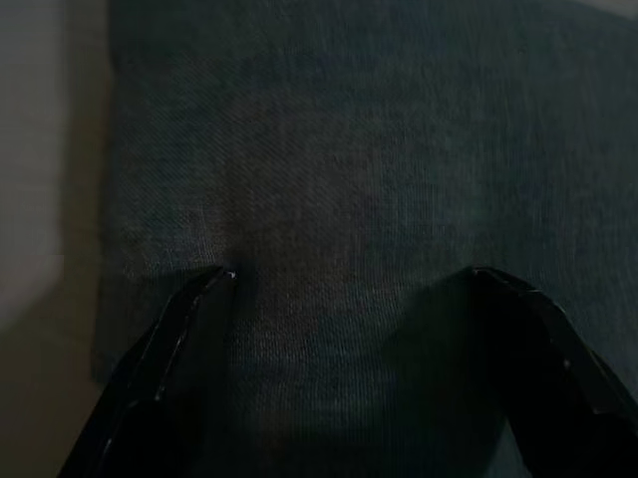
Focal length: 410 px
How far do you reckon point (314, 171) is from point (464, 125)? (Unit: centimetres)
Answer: about 4.2 centimeters
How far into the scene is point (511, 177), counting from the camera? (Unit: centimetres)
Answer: about 10.9 centimeters
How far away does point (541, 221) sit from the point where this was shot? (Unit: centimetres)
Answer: about 10.9 centimeters
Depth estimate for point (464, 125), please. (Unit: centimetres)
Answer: about 10.8 centimeters
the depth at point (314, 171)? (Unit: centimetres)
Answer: about 10.1 centimeters
